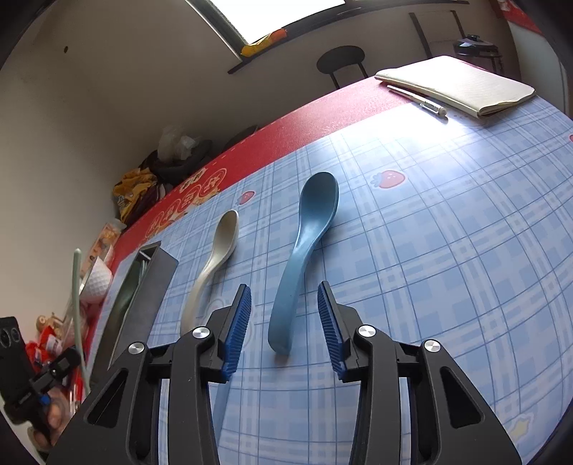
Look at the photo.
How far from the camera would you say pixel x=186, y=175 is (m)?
Around 1.018 meters.

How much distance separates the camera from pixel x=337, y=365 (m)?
I'd estimate 0.073 meters.

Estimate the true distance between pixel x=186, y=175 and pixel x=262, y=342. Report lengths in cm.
I get 106.8 centimeters.

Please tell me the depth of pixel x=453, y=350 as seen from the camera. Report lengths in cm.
7.6 centimeters or so.

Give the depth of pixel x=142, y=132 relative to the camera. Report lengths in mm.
Close to 1059 millimeters.

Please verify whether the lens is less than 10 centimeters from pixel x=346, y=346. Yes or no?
yes

